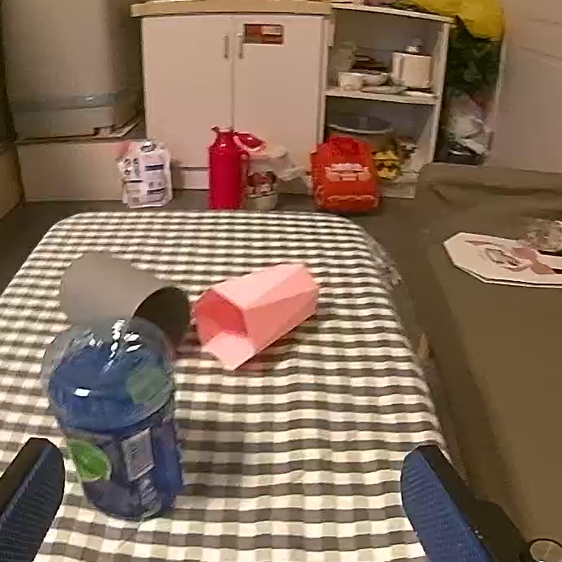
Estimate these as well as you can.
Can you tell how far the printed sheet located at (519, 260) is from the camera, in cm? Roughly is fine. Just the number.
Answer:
96
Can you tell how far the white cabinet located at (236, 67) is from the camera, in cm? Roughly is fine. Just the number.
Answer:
177
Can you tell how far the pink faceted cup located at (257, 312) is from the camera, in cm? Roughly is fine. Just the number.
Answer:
38
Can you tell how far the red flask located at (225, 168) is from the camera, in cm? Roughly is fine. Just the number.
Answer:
164
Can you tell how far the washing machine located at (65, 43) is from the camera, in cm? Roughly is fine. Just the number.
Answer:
164
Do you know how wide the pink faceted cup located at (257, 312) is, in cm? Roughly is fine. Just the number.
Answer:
6
